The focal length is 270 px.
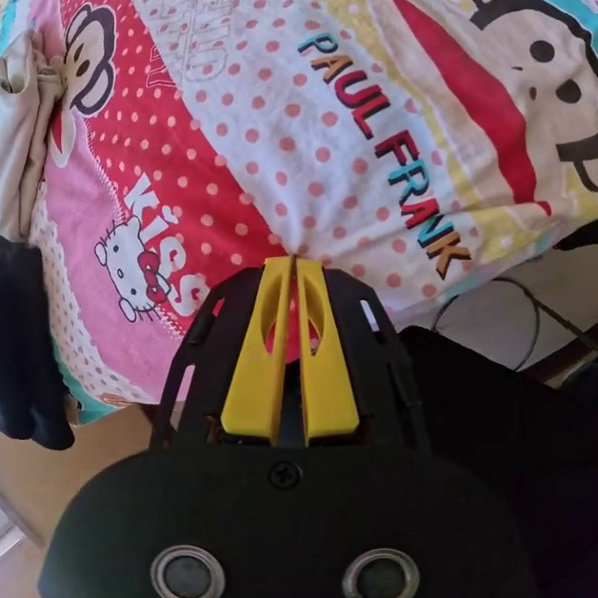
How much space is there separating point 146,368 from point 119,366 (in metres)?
0.044

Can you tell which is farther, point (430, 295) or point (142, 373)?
point (142, 373)

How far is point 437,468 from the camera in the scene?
0.164 feet

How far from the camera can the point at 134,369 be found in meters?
0.235

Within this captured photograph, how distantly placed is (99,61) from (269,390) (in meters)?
0.314

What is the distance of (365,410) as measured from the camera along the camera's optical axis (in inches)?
2.68

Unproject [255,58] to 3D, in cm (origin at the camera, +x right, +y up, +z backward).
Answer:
(-2.6, 14.2, -11.8)

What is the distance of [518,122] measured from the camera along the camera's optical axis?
97mm

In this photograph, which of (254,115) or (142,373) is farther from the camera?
(142,373)

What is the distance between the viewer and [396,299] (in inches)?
5.88

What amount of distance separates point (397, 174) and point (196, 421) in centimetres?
13.7

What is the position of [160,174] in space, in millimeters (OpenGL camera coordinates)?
(-95, 82, -155)

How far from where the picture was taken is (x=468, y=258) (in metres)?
0.131

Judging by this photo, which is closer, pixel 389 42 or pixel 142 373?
pixel 389 42

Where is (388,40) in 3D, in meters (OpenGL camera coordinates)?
(0.051, 0.140, -0.098)

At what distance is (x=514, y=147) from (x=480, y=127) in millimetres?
24

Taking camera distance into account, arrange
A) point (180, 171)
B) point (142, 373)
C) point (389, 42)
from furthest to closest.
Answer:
point (142, 373)
point (180, 171)
point (389, 42)

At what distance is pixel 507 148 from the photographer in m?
0.104

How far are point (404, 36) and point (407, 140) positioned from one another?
2.58 inches

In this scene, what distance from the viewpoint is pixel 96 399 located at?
293 mm

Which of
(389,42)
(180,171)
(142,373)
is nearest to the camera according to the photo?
(389,42)

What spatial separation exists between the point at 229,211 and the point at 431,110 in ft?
0.418

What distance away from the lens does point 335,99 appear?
0.384ft
